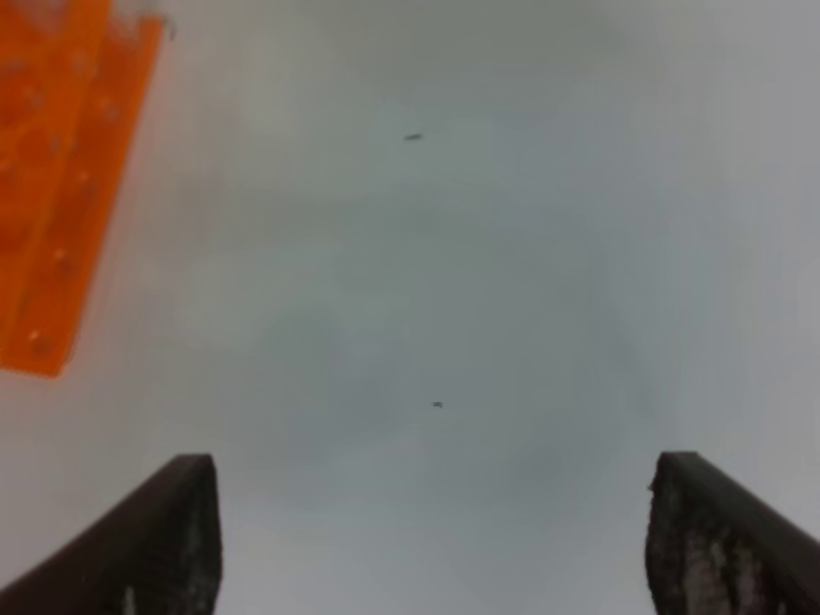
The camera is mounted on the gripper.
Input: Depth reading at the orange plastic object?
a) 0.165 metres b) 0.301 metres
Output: b
